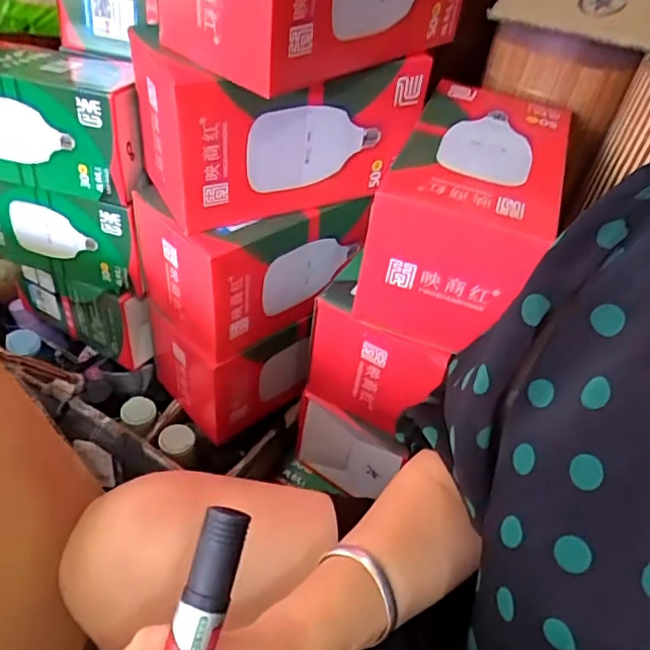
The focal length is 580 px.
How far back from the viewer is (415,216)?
408mm

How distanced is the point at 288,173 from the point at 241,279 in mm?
100

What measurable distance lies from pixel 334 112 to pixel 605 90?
0.267 meters

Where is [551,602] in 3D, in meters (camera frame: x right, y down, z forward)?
(0.103, 0.127, 0.266)

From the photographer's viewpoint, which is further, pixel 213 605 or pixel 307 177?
pixel 307 177

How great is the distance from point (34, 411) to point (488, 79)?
0.520 metres

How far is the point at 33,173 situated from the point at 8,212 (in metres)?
0.070

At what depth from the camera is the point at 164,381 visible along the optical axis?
2.290 ft

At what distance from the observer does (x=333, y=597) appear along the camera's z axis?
1.012ft

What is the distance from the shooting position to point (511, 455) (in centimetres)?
30.9

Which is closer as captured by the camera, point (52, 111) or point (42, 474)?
point (42, 474)

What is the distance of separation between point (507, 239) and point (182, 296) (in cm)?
29.5

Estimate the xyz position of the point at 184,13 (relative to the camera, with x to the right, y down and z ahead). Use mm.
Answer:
(-117, -261, 486)

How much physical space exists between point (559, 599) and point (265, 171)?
1.218ft

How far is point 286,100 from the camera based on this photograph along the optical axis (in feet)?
1.427

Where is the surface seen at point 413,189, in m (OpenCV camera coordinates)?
(0.063, -0.096, 0.414)

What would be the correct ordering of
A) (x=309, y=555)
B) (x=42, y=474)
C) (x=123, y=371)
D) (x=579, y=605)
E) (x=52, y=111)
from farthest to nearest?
(x=123, y=371), (x=52, y=111), (x=42, y=474), (x=309, y=555), (x=579, y=605)

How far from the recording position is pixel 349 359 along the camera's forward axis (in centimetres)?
54.2

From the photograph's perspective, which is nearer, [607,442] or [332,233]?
[607,442]

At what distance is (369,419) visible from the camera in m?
0.576

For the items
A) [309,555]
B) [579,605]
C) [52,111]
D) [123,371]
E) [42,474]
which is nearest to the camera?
[579,605]

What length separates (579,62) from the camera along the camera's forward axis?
0.541 meters

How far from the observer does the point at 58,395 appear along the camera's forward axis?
2.222 ft
